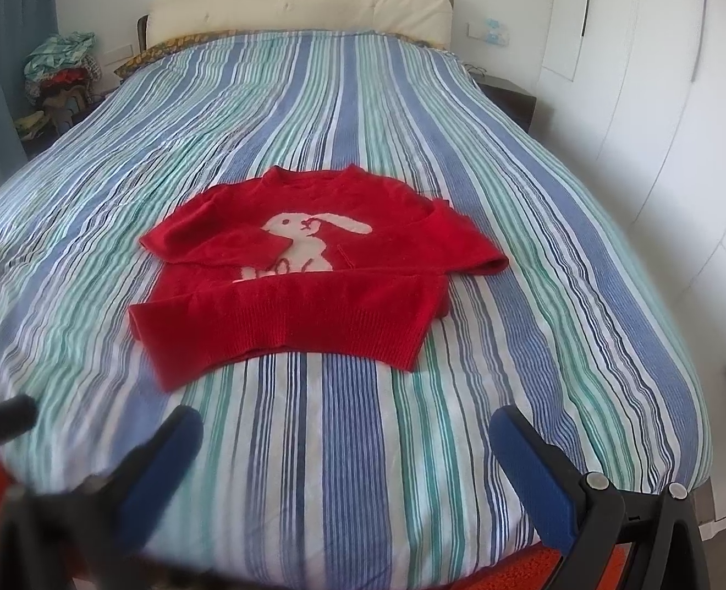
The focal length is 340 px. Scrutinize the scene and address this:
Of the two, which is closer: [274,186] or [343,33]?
[274,186]

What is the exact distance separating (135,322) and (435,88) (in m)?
1.223

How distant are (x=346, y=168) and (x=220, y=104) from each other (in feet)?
2.343

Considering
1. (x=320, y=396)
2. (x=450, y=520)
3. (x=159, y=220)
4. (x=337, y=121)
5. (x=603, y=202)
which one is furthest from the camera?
(x=603, y=202)

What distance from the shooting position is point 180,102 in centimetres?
101.5

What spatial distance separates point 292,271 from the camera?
406mm

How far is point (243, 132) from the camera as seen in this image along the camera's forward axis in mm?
741

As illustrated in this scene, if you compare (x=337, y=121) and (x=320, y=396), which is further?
(x=337, y=121)

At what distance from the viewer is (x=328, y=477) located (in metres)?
0.251

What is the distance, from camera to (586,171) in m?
1.252

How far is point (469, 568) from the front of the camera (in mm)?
202

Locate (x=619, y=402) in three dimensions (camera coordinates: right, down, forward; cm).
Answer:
(29.5, 11.7, 29.0)

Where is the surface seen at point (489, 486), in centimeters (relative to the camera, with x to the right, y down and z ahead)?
(11.3, 16.6, 24.9)

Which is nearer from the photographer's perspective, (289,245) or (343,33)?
(289,245)

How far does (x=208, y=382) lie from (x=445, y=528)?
25.7 centimetres

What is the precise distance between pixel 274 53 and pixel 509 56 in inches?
50.69

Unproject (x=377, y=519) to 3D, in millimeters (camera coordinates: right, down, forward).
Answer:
(14, 179, 229)

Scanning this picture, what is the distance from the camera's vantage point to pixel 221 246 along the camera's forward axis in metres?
0.425

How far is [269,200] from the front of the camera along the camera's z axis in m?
0.504

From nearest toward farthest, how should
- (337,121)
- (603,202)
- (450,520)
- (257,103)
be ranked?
1. (450,520)
2. (337,121)
3. (257,103)
4. (603,202)

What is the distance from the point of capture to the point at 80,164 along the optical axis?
681mm

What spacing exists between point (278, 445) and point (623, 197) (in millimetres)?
1440

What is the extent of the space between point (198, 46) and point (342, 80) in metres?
0.831
